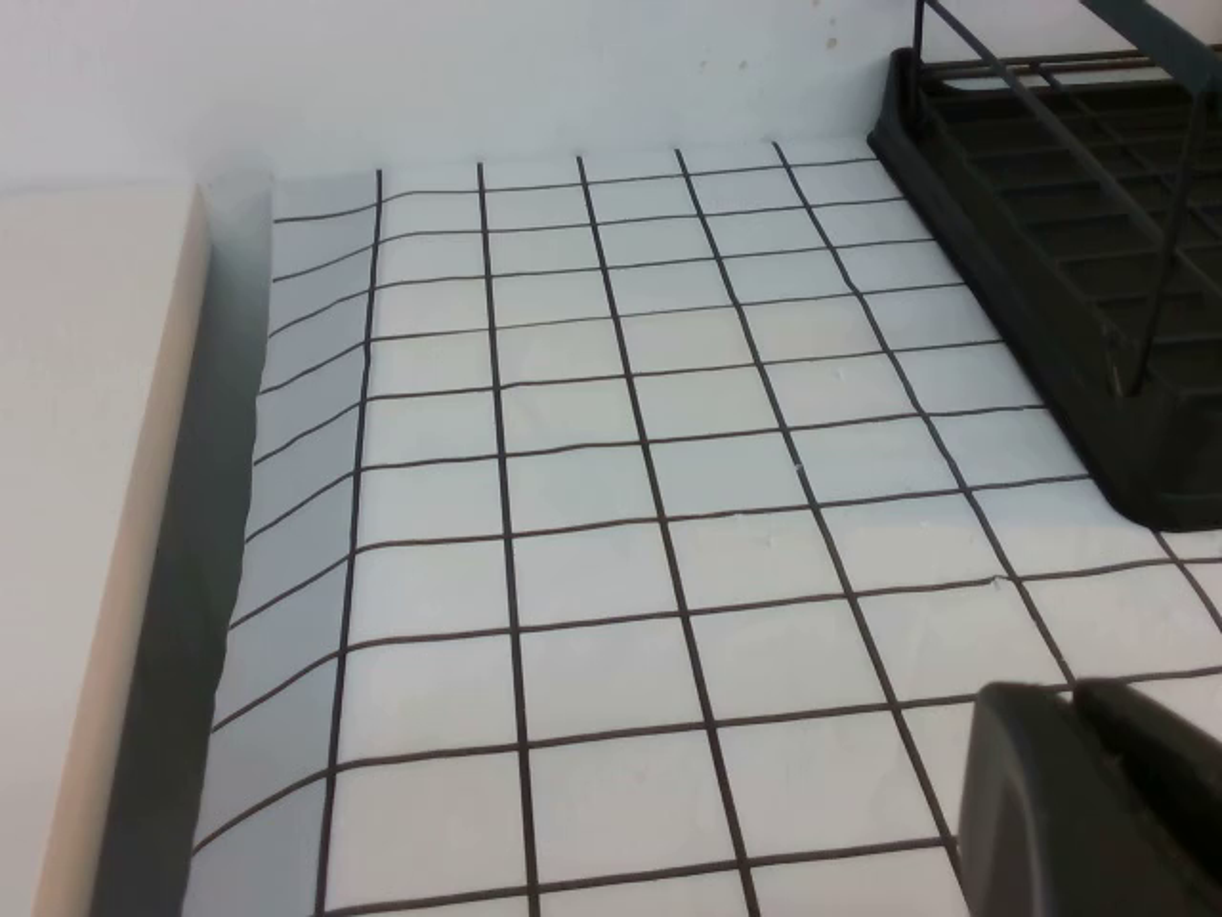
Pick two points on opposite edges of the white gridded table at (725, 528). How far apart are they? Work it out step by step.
Actual size ≈ 28.0 cm
Edge pixels: (249, 528), (1140, 528)
Size in the image = 1140 − 249 = 891 px
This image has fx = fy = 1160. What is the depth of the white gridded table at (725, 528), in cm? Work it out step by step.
Distance = focal length × actual size ÷ size in the image = 1160 × 28.0 ÷ 891 = 36.5 cm
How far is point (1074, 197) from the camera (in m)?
0.496
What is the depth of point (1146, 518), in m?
0.361
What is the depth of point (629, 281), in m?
0.473
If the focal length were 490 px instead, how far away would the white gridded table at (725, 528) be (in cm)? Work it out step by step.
Distance = focal length × actual size ÷ size in the image = 490 × 28.0 ÷ 891 = 15.4 cm
